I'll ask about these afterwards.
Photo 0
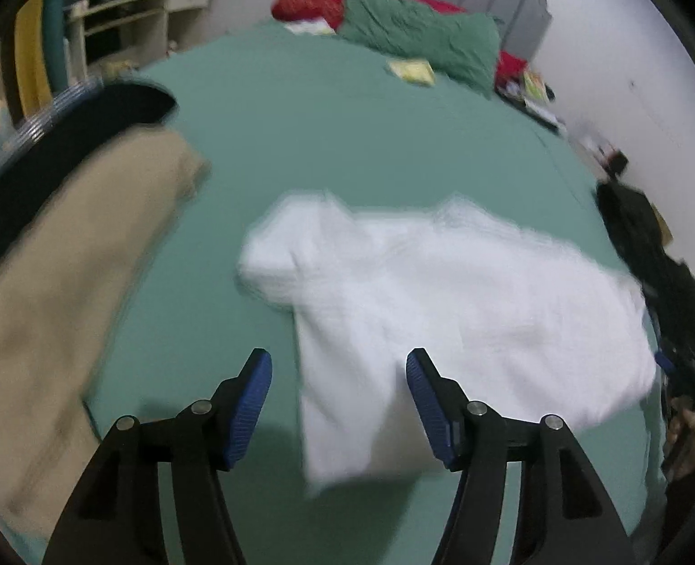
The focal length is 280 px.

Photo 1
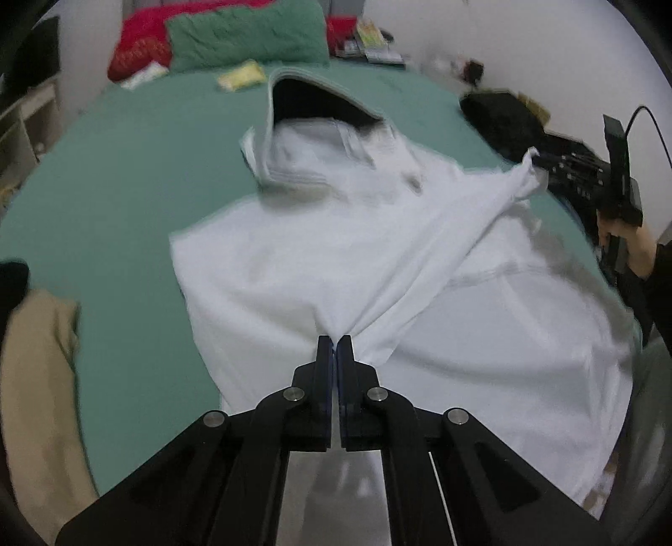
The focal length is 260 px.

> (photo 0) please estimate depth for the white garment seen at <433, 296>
about 16.8cm
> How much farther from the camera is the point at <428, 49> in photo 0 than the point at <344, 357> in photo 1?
56.8cm
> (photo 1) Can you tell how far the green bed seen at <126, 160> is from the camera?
about 26.1cm
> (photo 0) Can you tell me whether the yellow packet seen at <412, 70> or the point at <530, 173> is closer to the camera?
the point at <530, 173>
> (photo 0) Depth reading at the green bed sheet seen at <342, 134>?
about 28.4cm
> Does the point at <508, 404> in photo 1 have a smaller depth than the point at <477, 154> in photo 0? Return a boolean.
true
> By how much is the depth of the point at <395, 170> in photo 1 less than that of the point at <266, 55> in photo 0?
14.7cm
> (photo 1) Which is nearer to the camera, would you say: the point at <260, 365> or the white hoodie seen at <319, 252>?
the point at <260, 365>
